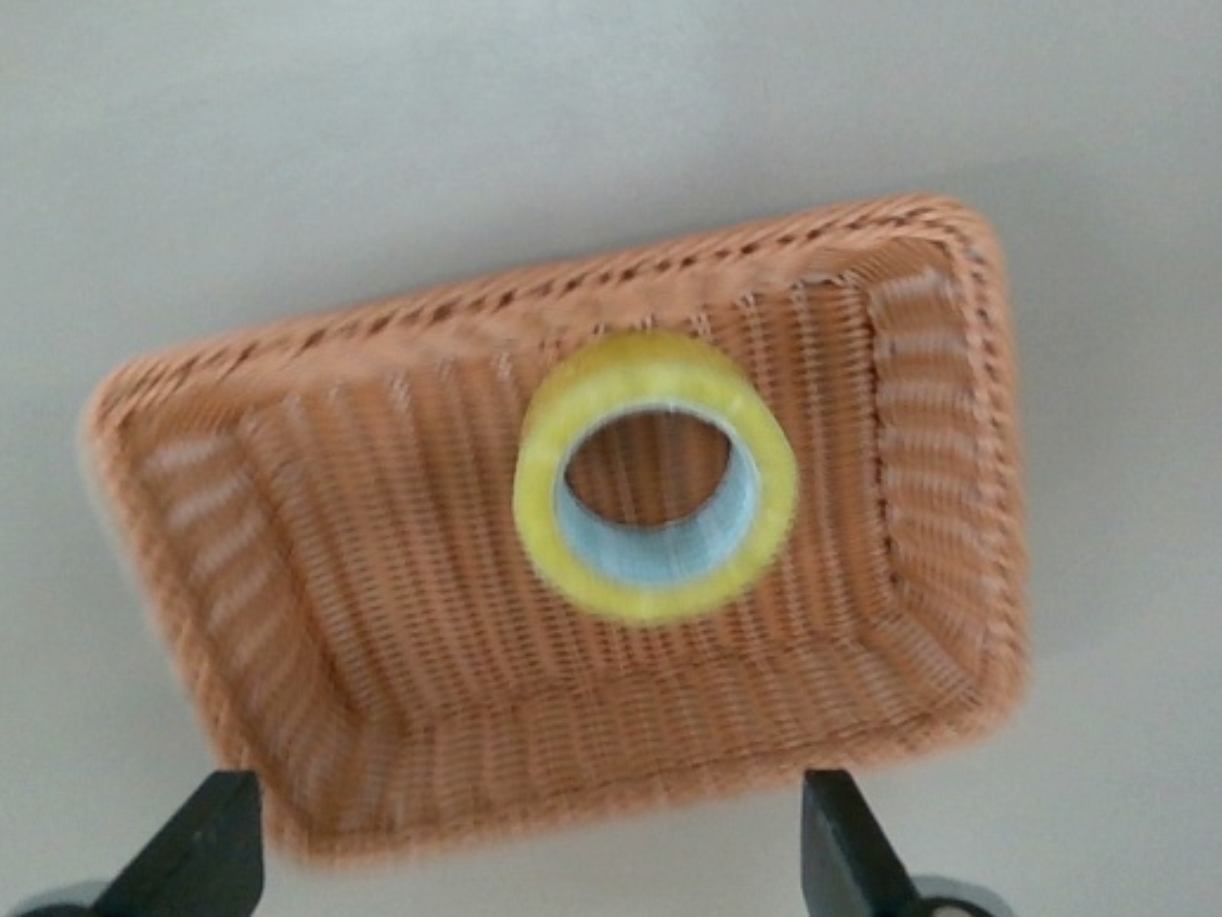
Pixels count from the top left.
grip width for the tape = 11.2 cm.
